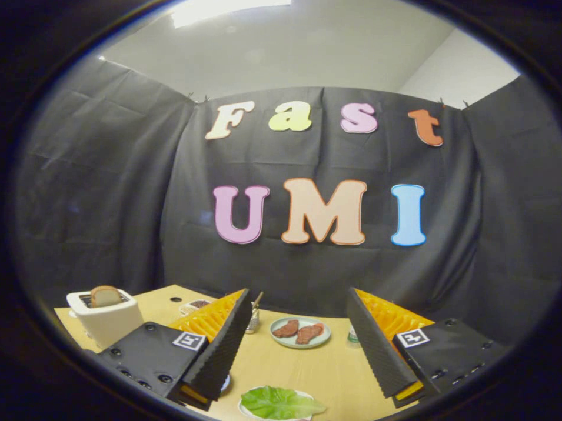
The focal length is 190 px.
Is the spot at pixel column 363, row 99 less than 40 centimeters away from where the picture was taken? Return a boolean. False
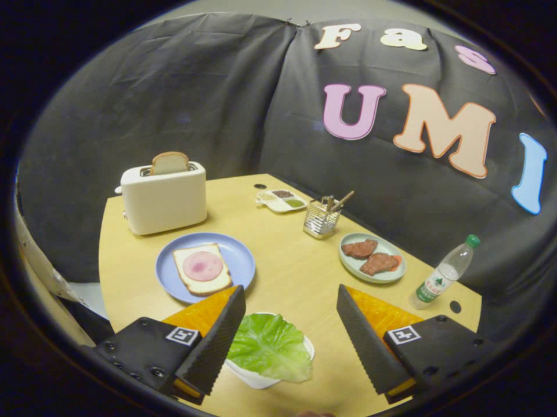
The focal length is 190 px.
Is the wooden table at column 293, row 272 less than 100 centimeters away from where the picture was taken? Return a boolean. True
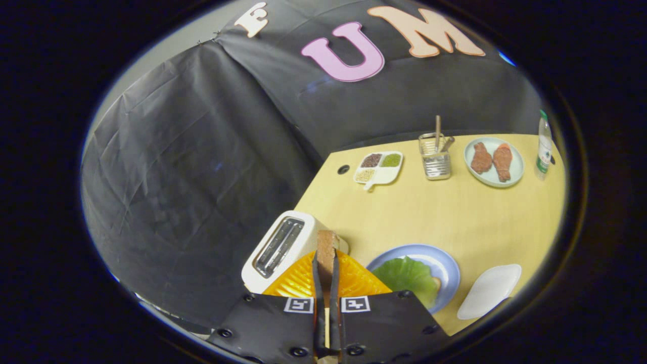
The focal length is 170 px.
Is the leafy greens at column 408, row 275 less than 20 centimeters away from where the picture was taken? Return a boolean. False
